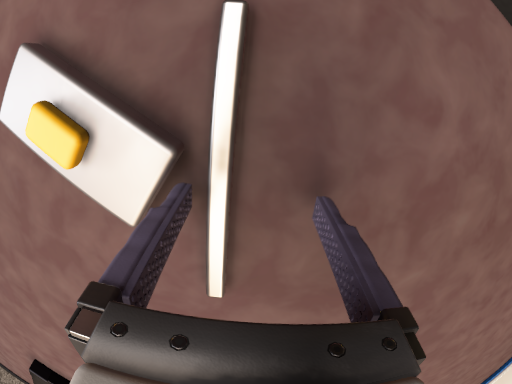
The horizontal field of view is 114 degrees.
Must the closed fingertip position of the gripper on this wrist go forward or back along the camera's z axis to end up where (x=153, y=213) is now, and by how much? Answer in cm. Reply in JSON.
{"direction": "back", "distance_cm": 4.7}

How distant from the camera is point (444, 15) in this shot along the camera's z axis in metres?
0.125

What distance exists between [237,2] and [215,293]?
20.9cm

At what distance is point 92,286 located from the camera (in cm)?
6.8

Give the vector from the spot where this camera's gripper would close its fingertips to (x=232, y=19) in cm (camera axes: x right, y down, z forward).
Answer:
(-1.2, -10.3, -4.6)

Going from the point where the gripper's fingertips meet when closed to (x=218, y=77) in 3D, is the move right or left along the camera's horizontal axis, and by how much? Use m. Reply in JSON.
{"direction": "left", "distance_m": 0.020}

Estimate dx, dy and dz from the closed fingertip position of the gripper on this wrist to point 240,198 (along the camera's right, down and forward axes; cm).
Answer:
(-1.0, -0.2, 1.6)

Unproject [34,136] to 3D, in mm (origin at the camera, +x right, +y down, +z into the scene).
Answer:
(-143, -36, 120)

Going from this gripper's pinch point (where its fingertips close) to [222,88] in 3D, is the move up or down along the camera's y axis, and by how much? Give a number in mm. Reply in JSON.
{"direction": "up", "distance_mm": 65}

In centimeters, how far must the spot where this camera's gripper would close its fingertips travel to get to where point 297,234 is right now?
5.1

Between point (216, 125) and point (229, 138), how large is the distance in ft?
0.036

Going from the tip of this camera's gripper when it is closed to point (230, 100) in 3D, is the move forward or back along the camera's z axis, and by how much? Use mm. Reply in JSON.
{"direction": "back", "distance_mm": 26}

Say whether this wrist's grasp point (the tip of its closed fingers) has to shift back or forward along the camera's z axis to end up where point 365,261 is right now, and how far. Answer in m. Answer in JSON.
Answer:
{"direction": "back", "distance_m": 0.066}

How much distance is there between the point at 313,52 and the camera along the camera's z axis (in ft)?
0.472

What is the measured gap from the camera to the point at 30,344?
0.315 metres

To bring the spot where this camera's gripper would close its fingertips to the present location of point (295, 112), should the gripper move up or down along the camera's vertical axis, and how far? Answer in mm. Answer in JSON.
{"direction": "up", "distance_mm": 57}

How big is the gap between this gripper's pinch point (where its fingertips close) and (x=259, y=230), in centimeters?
3.5

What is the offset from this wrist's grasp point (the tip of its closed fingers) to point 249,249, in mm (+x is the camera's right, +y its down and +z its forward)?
(-4, 39, 33)

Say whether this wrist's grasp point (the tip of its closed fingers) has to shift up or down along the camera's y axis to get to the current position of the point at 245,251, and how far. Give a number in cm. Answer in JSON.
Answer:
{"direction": "down", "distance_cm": 4.1}
